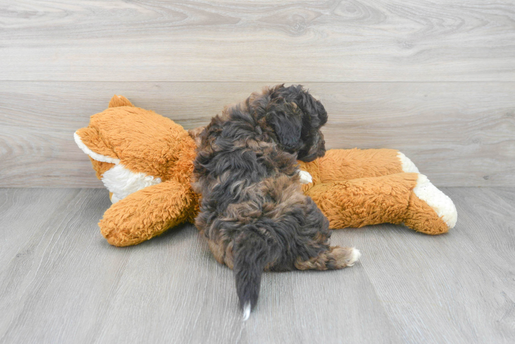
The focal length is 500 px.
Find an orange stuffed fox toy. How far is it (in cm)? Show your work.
Location: (171, 200)
Opposite edges: (92, 164), (452, 203)
Apparent span = √((452 − 92)² + (203 − 164)²) = 362 px
Physical span ≈ 50.0 cm
Depth = focal length × physical span ÷ apparent span = 500 × 50.0 ÷ 362 = 69.1 cm
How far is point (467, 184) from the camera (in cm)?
87.4
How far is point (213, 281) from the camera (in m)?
0.594
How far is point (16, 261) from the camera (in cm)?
63.8
